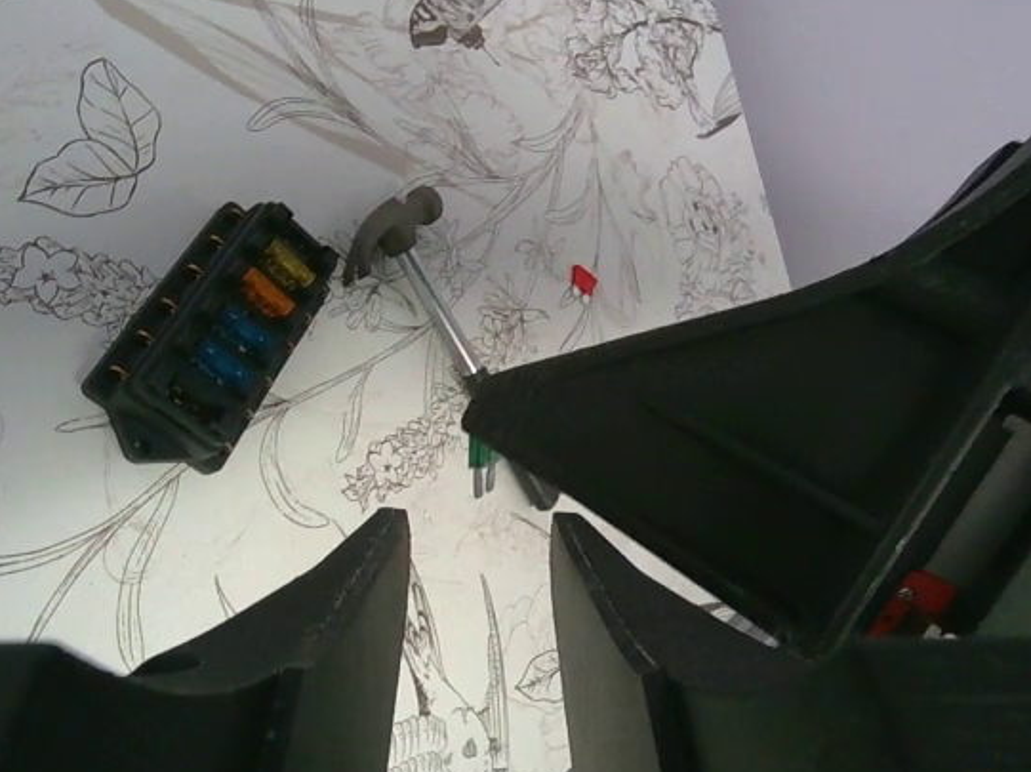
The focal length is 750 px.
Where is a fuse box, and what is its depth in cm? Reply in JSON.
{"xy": [214, 338], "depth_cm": 24.7}
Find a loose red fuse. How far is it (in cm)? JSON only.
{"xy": [582, 281], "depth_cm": 44.5}
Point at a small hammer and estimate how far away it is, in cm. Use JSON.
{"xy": [404, 243], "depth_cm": 33.2}
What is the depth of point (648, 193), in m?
0.520
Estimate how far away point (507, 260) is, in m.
0.404
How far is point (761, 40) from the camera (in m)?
0.656
